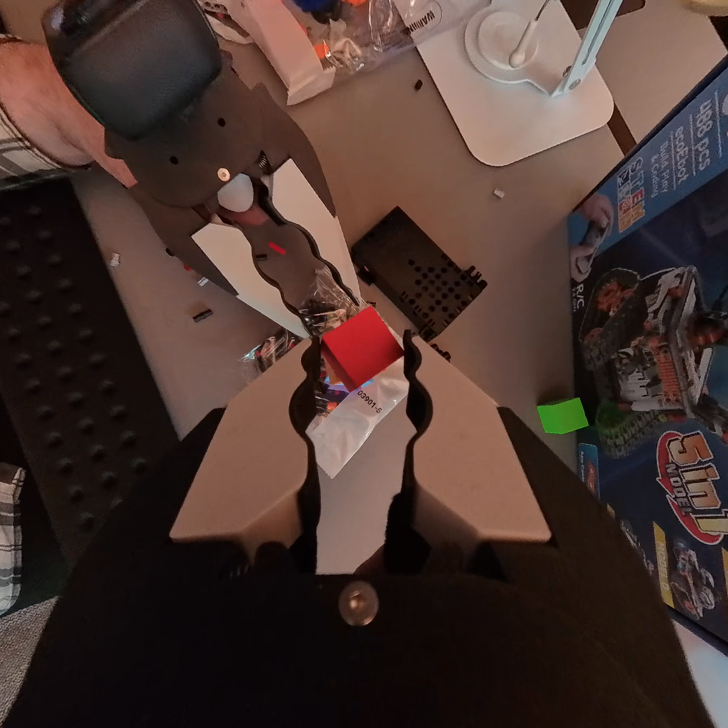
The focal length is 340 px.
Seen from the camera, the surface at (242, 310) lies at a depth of two hundred ninety-three millimetres.
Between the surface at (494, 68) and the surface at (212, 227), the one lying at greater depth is the surface at (494, 68).
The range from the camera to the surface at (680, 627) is two hundred ninety-one millimetres.
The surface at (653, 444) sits two hundred twenty-one millimetres from the camera.
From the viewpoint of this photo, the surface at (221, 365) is two hundred eighty-five millimetres away.
